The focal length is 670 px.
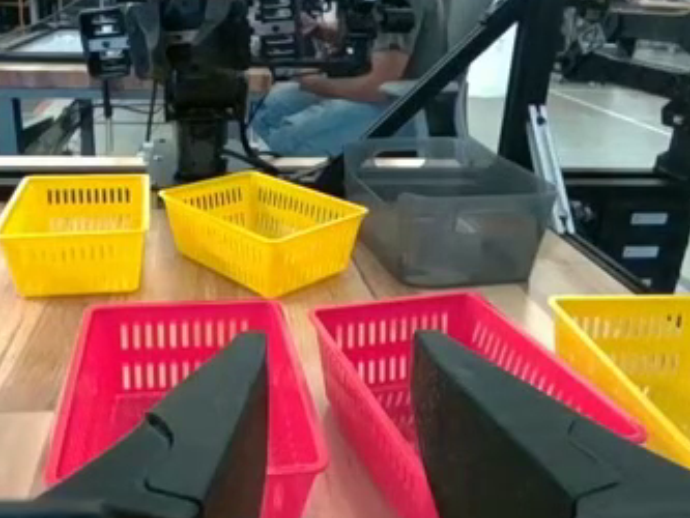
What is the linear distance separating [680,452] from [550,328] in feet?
0.723

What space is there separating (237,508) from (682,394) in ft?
1.475

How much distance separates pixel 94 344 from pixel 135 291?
0.500 ft

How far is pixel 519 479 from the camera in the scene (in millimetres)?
72

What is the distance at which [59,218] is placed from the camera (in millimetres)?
606

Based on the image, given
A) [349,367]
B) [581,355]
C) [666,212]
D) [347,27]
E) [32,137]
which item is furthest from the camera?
[32,137]

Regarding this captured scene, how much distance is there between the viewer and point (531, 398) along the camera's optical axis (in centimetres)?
8.2

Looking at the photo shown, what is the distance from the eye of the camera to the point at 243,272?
1.767ft

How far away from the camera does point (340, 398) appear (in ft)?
1.233

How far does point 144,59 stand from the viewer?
0.609 meters

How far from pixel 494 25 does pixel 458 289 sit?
35.4 cm

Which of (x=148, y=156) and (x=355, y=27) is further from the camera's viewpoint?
(x=148, y=156)

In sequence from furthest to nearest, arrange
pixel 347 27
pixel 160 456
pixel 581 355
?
pixel 347 27 → pixel 581 355 → pixel 160 456

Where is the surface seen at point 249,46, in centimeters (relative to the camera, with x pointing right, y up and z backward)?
(-8.3, 18.3, -56.9)

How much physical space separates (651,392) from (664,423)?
0.148 metres

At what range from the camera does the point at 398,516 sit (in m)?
0.332

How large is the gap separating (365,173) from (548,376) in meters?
0.381

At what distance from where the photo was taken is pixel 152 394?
396mm

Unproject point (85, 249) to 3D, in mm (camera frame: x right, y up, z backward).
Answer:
(-196, 7, -491)

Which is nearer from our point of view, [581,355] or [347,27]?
[581,355]

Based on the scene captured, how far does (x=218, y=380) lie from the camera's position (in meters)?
0.085

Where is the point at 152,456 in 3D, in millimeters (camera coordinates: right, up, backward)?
(-19, -19, -64)

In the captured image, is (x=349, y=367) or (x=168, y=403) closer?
(x=168, y=403)
